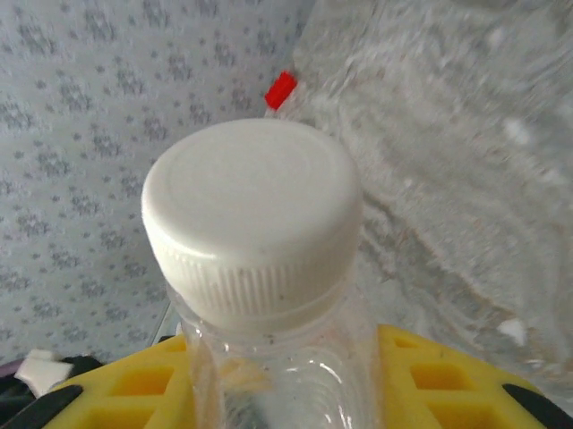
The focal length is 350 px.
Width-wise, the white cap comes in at 0.042 meters.
